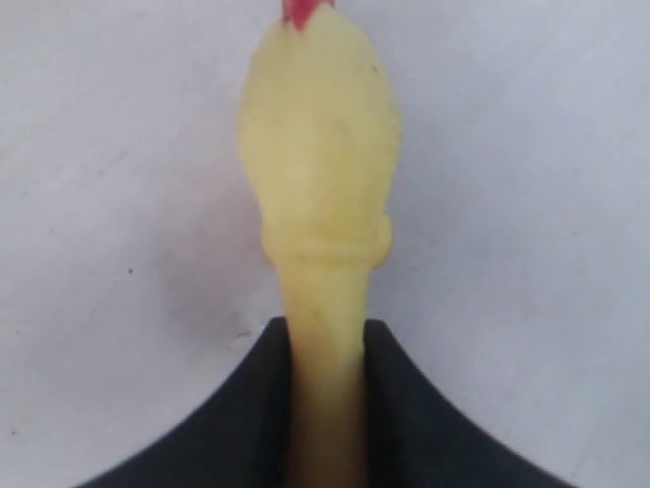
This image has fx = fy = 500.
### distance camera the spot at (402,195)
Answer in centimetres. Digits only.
18.1

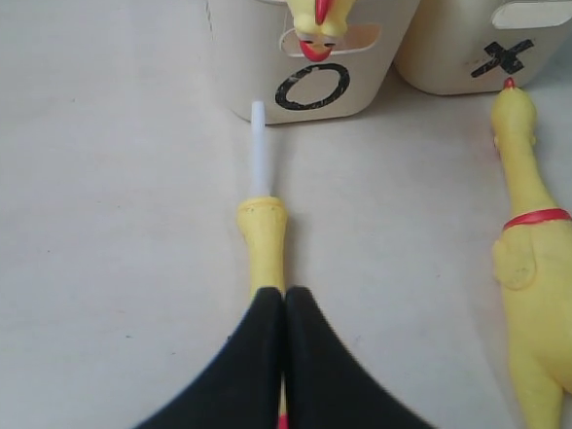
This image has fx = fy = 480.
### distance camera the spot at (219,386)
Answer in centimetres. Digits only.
7.5

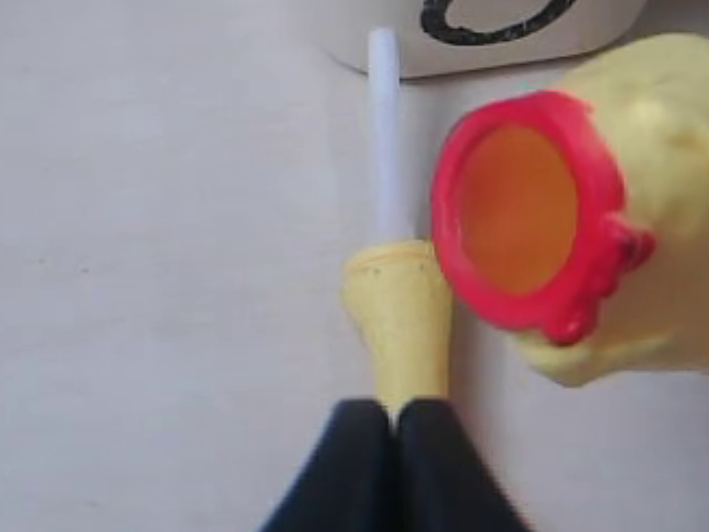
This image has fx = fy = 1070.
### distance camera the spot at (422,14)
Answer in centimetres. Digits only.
40.4

